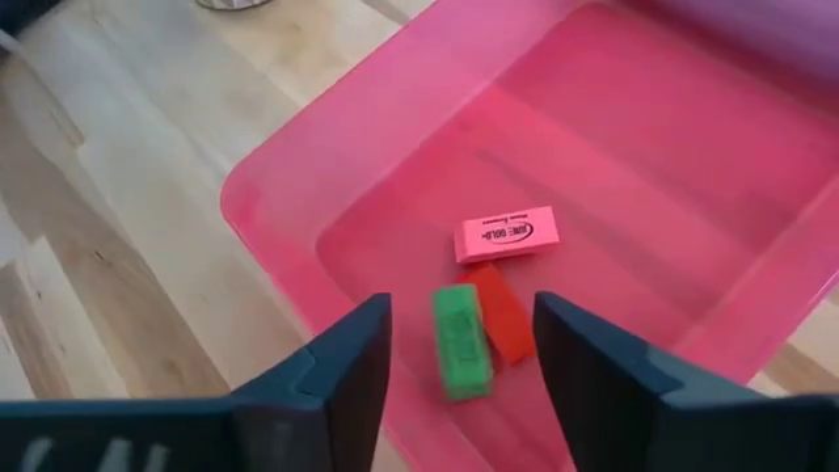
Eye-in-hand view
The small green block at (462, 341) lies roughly 3.5 inches from the fingertips.
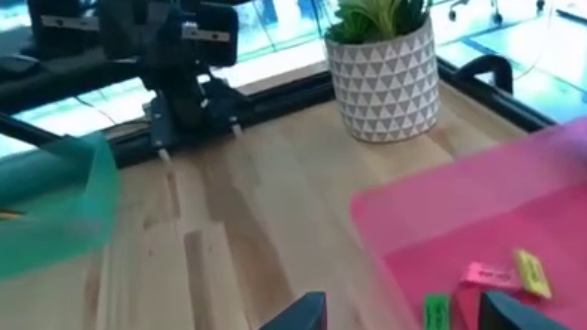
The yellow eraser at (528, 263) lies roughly 12.0 inches from the fingertips.
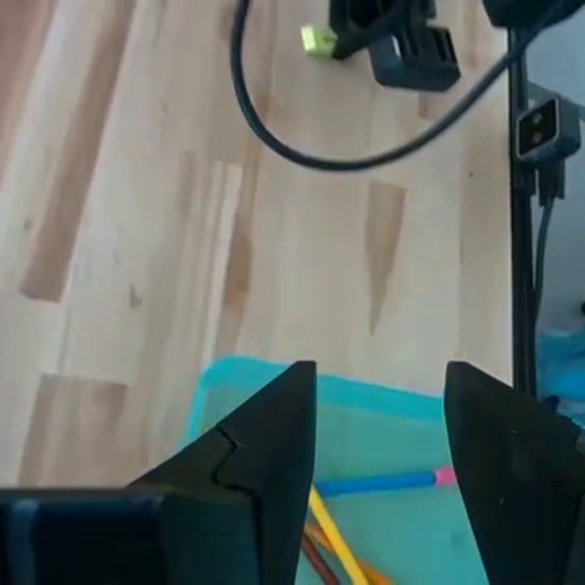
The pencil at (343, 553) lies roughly 9.5 inches from the fingertips.
